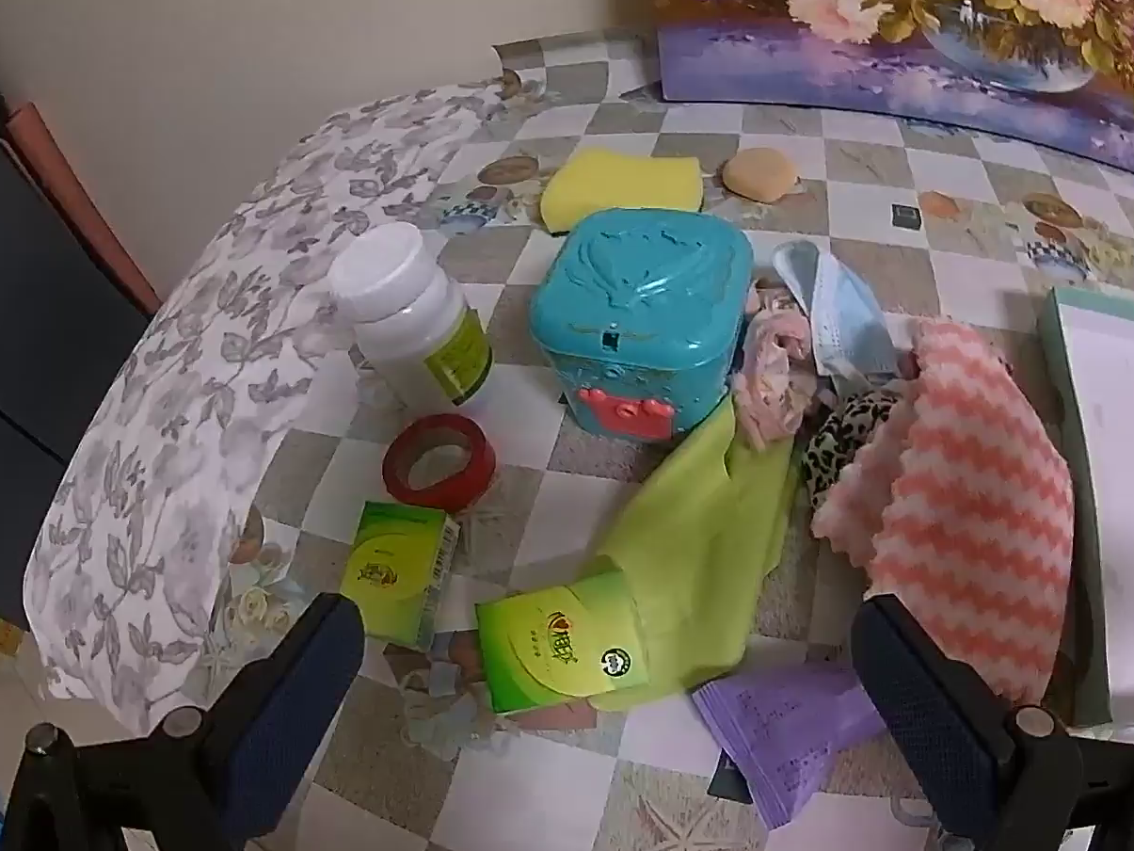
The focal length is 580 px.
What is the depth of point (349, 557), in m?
0.249
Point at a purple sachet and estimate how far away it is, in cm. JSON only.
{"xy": [781, 723], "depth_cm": 17.5}
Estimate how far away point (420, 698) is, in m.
0.231
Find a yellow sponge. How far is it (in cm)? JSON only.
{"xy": [598, 179], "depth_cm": 35.3}
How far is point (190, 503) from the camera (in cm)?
32.0
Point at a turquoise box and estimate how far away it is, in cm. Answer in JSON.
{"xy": [640, 302], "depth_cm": 21.0}
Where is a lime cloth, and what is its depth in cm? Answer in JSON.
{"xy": [697, 540], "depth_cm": 24.3}
